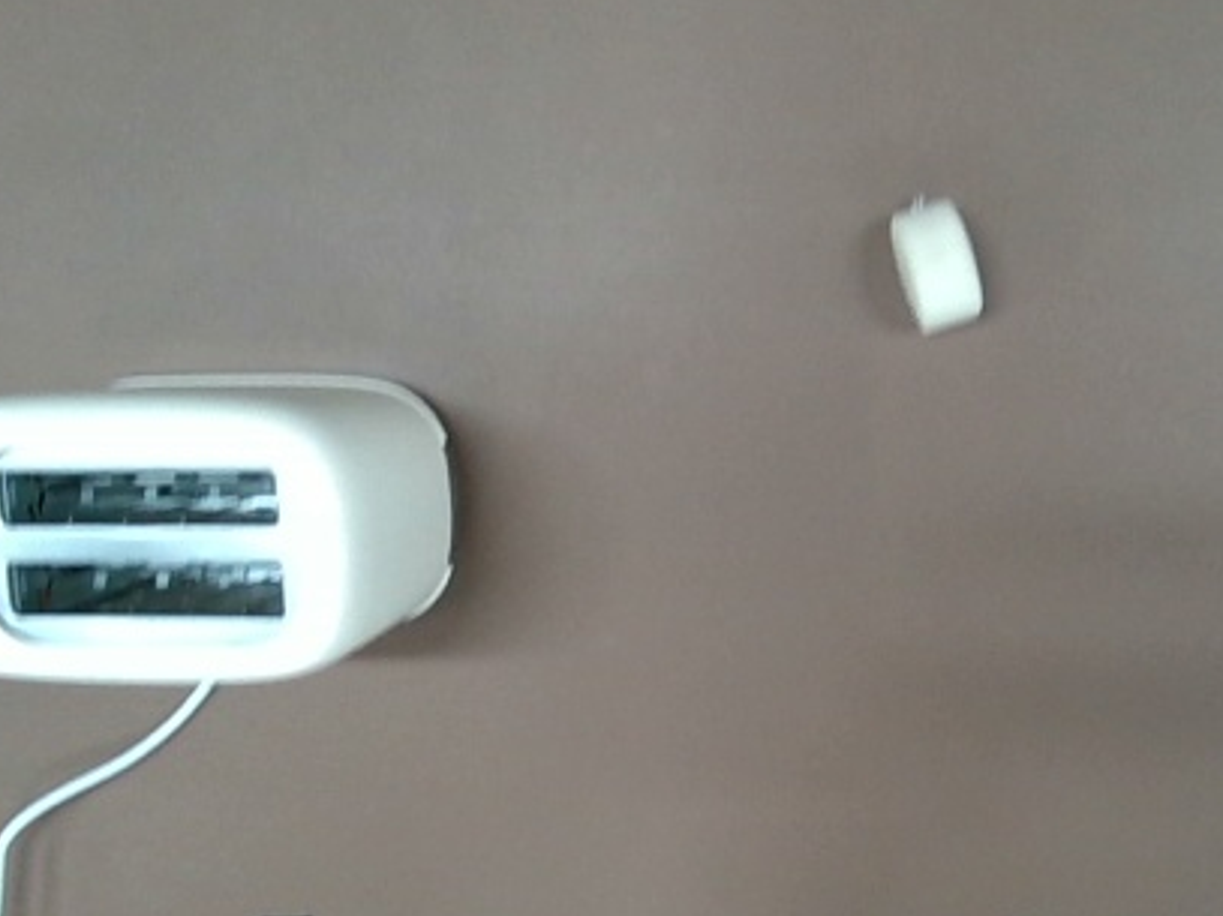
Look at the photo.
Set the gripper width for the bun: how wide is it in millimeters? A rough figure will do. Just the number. 40
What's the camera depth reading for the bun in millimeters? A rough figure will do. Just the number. 585
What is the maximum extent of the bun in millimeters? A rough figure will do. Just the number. 69
